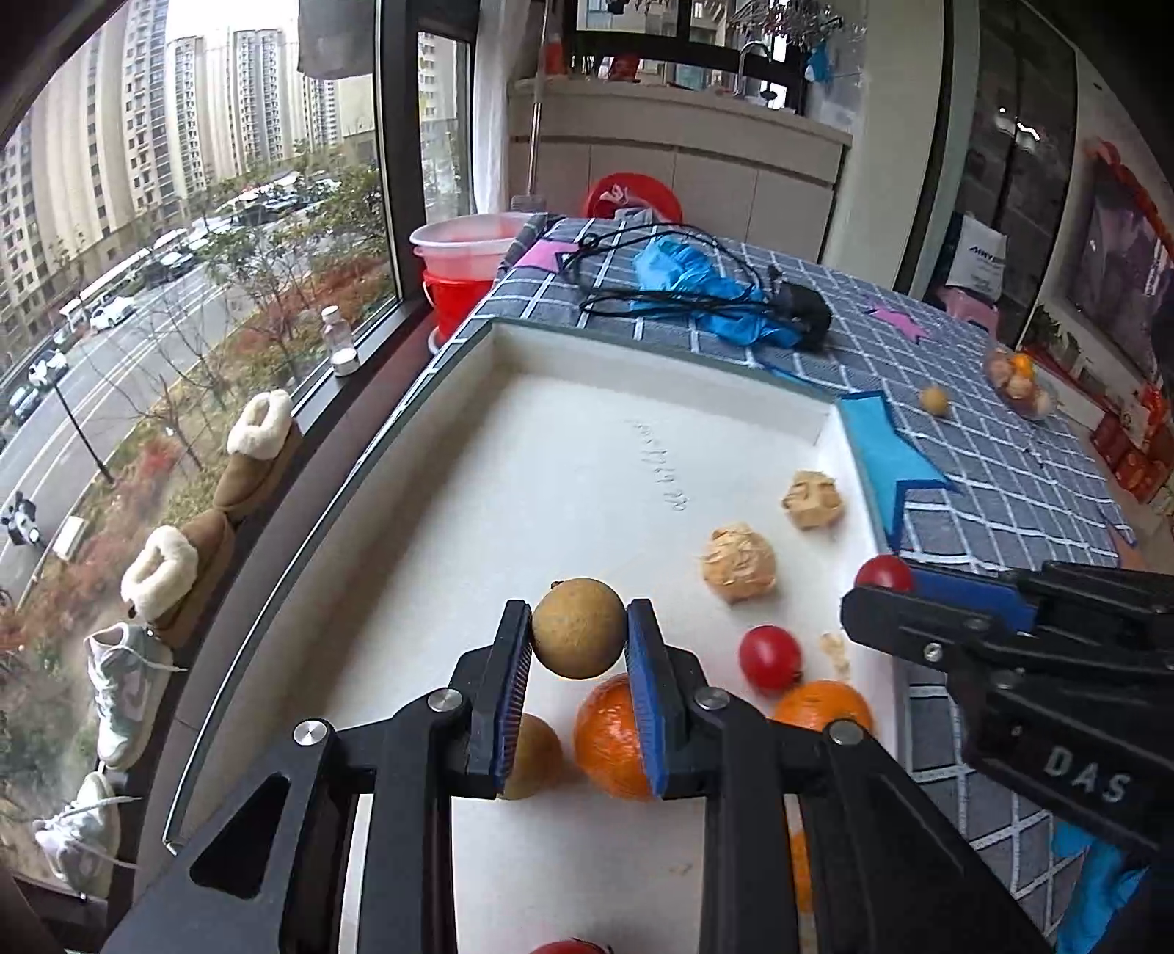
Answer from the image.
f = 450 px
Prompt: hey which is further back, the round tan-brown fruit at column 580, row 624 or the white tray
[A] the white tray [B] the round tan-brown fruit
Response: A

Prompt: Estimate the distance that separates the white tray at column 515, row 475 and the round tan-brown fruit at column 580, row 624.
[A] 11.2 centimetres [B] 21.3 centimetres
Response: A

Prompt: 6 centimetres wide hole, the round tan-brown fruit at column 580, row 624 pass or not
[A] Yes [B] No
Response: A

